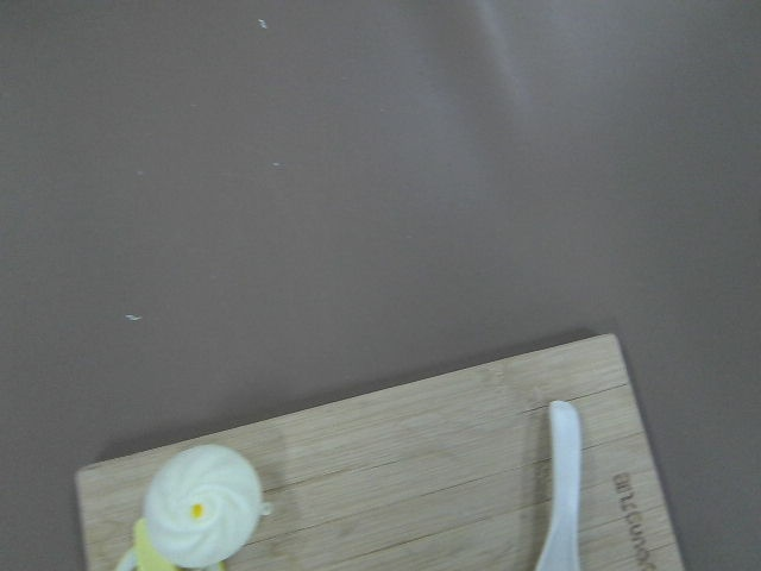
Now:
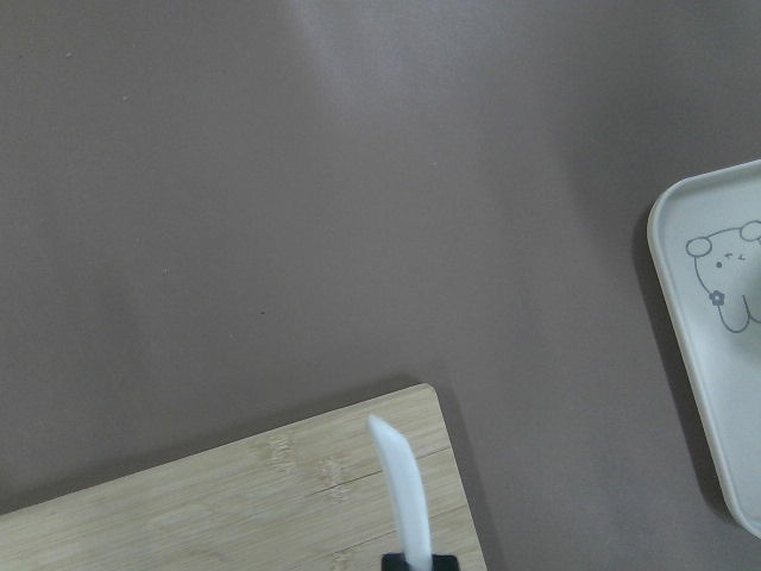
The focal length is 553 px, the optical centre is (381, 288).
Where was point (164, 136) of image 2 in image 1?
[402, 136]
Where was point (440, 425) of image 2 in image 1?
[621, 365]
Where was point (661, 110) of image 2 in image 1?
out of view
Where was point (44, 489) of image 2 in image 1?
[313, 397]
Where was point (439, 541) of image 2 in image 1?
[622, 460]
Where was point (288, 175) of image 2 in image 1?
[493, 169]
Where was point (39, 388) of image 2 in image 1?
[311, 319]
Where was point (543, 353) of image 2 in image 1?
[696, 319]
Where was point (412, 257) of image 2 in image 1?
[588, 236]
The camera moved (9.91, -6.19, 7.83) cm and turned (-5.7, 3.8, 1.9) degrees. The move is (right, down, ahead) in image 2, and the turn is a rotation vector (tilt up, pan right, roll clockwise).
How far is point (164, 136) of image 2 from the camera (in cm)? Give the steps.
Match in image 1: (402, 136)
Lens distortion: small
With the camera's turn undone = (402, 136) rotated by (5.7, -3.8, -1.9) degrees = (359, 75)
Parallax in x = 359 - 164 = 195 px
Pixels from centre = 359 - 381 = -22 px
Depth = (focal length * move right - pixels from centre * move ahead) / parallax = (553 * 9.91 - (-22) * 7.83) / 195 = (5480.23 - (-172.26)) / 195 = 5652.49 / 195 = 29.0 cm
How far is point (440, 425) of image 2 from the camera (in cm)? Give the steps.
Match in image 1: (621, 365)
Lens distortion: small
With the camera's turn undone = (621, 365) rotated by (5.7, -3.8, -1.9) degrees = (578, 301)
Parallax in x = 578 - 440 = 138 px
Pixels from centre = 578 - 381 = 197 px
Depth = (focal length * move right - pixels from centre * move ahead) / parallax = (553 * 9.91 - 197 * 7.83) / 138 = (5480.23 - 1542.51) / 138 = 3937.72 / 138 = 28.5 cm
